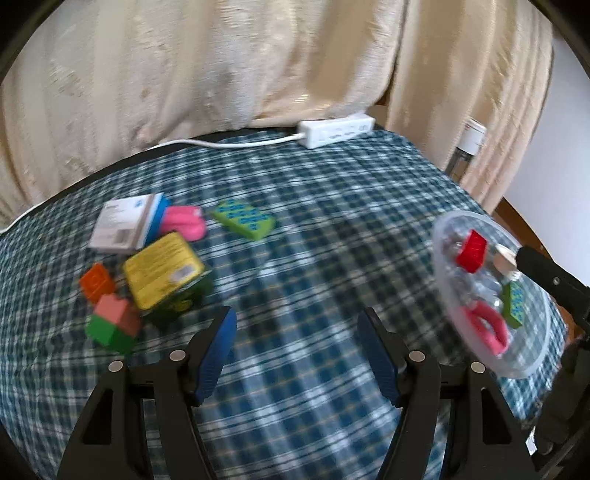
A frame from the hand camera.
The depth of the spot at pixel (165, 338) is 15 cm.
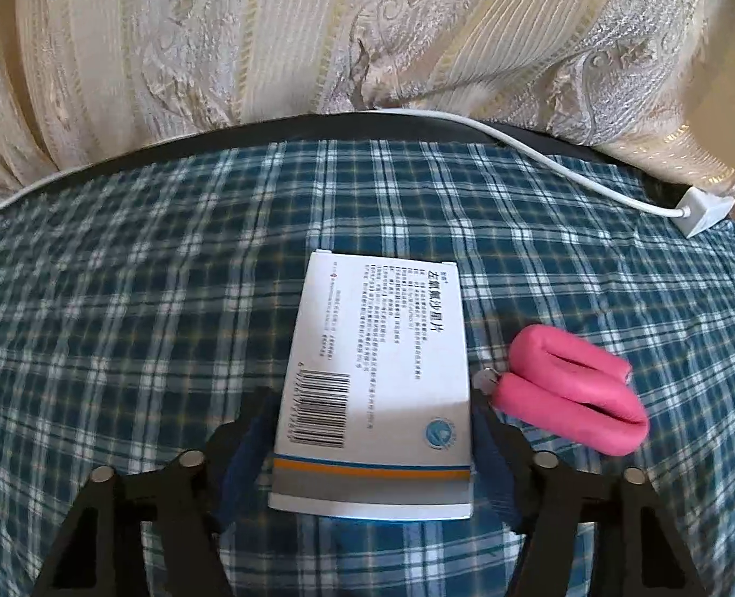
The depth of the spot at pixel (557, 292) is 16 cm.
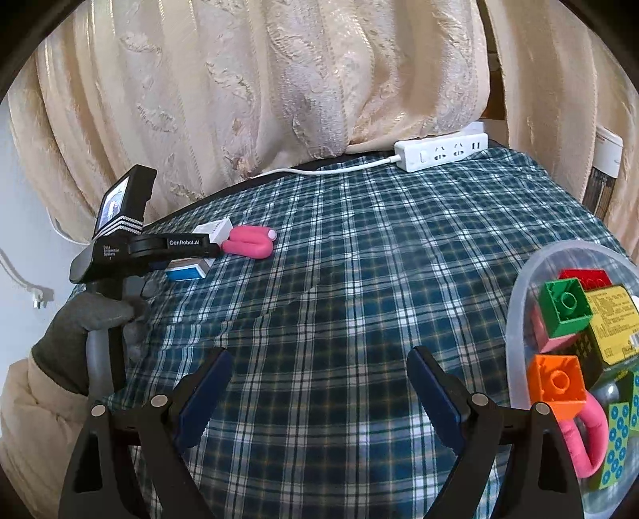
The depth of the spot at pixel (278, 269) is 25 cm.
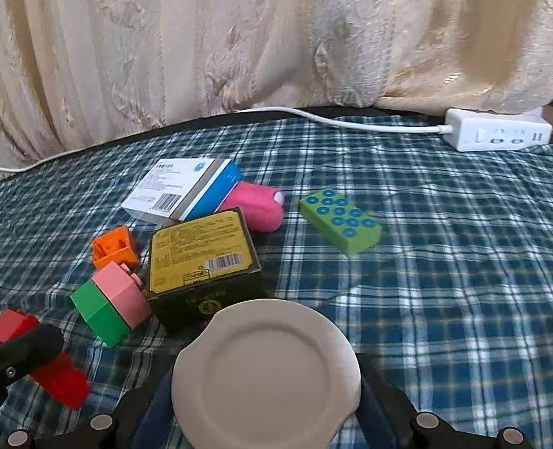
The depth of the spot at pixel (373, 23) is 28 cm.
